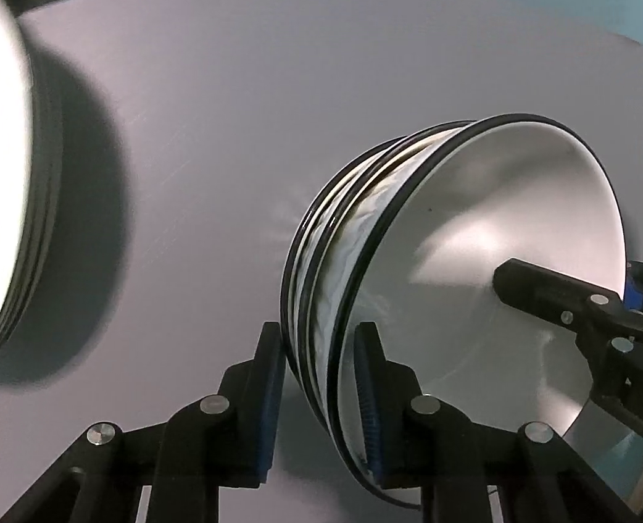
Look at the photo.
the surface at (153, 371) depth (from camera): 151 mm
the surface at (639, 226) depth (from camera): 217 mm
the surface at (36, 181) depth (from camera): 94 mm
the surface at (334, 334) depth (from camera): 81 mm
the surface at (70, 70) depth (from camera): 125 mm
the surface at (29, 275) depth (from camera): 103 mm
distance camera to the surface at (221, 181): 148 mm
est. distance the surface at (70, 70) to the surface at (153, 371): 141 mm
